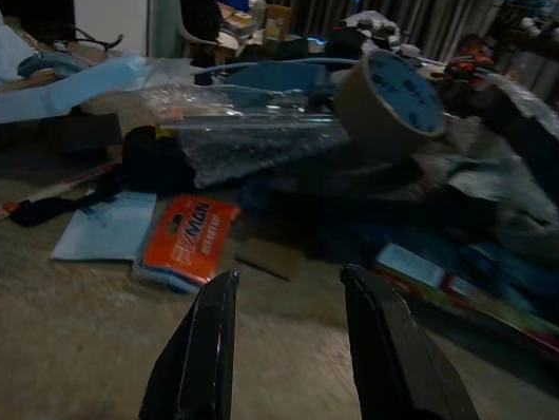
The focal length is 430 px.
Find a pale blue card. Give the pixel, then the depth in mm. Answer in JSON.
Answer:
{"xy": [109, 227], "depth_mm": 267}

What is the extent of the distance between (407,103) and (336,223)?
0.107m

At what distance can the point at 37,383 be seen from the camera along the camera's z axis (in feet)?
0.554

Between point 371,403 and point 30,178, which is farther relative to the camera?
point 30,178

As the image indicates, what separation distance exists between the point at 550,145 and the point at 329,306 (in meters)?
0.157

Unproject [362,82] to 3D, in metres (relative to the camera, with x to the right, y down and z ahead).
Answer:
(0.056, -0.087, 0.298)

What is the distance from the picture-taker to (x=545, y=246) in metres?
0.263

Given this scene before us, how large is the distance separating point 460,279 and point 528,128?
102mm

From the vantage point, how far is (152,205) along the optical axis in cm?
29.5

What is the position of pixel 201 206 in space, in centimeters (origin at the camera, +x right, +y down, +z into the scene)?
(-5.4, -0.2, 29.4)

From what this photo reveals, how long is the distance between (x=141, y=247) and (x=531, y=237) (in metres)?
0.235

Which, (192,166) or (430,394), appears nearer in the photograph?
(430,394)

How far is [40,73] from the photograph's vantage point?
13.85 inches

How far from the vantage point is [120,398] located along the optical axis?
6.75 inches

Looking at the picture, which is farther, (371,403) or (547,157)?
(547,157)

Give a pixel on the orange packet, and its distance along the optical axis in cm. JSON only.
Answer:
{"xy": [189, 240], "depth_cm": 26.2}

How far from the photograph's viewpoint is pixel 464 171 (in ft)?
0.912

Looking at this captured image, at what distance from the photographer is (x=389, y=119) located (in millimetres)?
289

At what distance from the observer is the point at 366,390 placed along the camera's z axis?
0.084m
